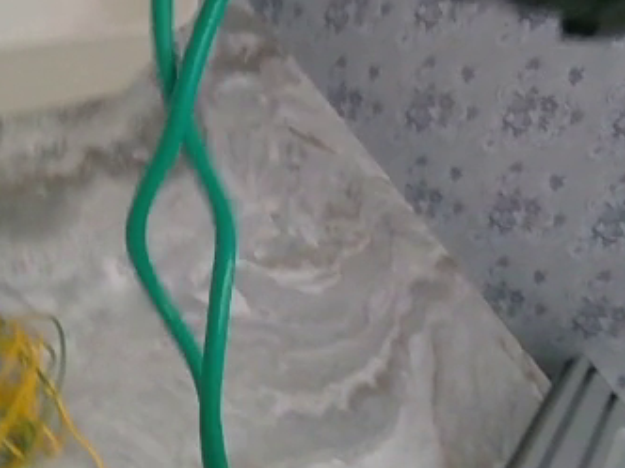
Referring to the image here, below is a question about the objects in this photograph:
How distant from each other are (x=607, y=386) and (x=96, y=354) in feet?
1.534

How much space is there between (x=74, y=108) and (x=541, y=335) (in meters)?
0.447

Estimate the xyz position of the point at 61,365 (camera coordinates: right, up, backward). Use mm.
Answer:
(-120, -63, -346)

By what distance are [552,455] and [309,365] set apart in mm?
222

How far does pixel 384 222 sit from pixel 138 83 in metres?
0.212

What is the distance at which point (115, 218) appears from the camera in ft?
1.359

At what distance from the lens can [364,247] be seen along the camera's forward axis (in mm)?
540

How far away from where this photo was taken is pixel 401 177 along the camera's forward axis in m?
0.686

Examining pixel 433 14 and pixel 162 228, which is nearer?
pixel 162 228

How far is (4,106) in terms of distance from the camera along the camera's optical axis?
1.240 feet

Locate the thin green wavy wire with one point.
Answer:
(213, 374)

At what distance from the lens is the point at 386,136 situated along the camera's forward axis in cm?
68.0

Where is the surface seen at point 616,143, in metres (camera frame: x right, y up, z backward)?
(0.235, 0.070, -0.579)

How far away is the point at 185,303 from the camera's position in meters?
0.412

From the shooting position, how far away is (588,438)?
0.585 m

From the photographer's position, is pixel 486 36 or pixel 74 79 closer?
pixel 74 79

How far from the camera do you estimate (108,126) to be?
44.9cm

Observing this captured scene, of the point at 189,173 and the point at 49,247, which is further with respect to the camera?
the point at 189,173
